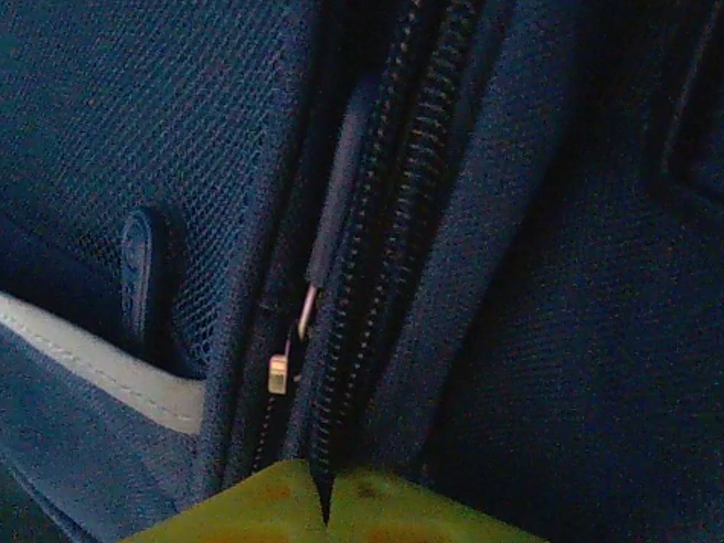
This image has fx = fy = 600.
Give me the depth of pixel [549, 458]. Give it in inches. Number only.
3.2
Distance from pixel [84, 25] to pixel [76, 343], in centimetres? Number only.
6.4
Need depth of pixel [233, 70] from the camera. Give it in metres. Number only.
0.089
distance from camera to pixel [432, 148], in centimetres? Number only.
7.2
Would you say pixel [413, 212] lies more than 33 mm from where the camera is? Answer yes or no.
yes
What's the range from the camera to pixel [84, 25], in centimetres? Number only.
11.4
